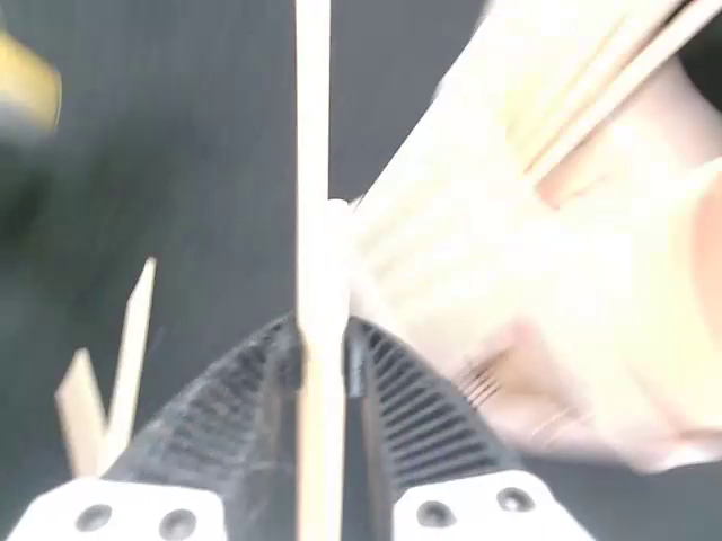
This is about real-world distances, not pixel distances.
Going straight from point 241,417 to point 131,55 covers 24.1 cm.
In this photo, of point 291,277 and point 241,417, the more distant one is point 291,277.
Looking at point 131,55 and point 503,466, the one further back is point 131,55.
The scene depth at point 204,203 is 26.7 cm.
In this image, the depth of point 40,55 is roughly 25.5 cm.
